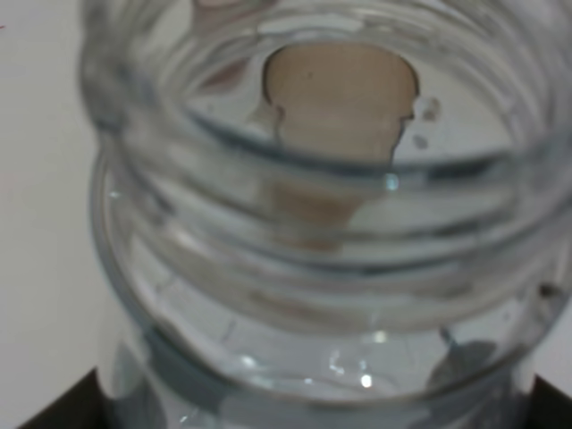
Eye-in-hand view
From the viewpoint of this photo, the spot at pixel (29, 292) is 28.2 cm away.
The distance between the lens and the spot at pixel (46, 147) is 31.0 cm.
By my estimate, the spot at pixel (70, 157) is 30.8 cm from the camera.
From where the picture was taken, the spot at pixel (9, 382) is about 26.6 cm away.
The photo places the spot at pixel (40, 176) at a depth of 30.4 cm.
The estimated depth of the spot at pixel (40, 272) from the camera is 28.7 cm.
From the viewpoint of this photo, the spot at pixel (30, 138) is 31.1 cm away.
